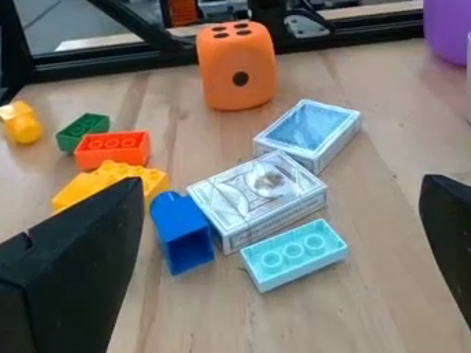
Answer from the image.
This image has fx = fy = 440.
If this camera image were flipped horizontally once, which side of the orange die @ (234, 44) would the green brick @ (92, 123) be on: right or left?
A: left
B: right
B
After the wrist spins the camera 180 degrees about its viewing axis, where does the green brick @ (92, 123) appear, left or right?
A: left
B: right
B
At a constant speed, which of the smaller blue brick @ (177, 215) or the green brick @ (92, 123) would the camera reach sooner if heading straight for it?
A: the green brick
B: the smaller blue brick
B
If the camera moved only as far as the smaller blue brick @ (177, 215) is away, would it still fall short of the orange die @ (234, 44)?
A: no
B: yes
B
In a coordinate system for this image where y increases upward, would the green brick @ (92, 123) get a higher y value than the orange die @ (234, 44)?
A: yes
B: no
B
